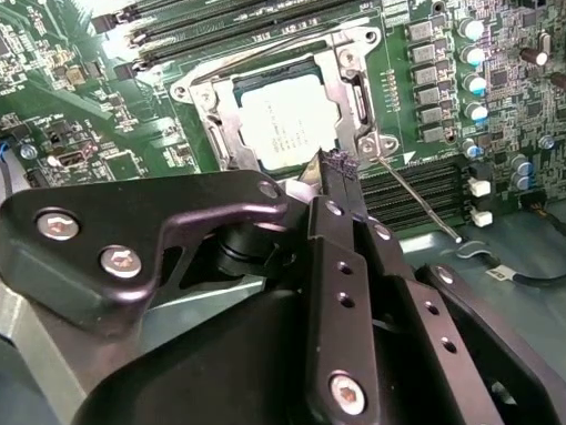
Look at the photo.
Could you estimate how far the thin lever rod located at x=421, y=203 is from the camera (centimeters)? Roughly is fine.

From the viewpoint of this photo, the thin lever rod located at x=421, y=203 is 24 centimeters away.

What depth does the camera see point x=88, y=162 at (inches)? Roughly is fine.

The z-distance from the camera to point x=88, y=162 is 9 inches.

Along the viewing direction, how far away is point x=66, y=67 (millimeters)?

The depth of point x=66, y=67 is 208 millimeters.

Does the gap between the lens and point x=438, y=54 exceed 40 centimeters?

nope

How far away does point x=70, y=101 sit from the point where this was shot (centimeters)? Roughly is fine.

The z-distance from the camera to point x=70, y=101 is 22 centimeters.

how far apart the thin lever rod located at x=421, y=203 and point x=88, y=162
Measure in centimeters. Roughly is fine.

A straight line from the thin lever rod located at x=421, y=203 to point x=88, y=162 would be 18 centimeters long.

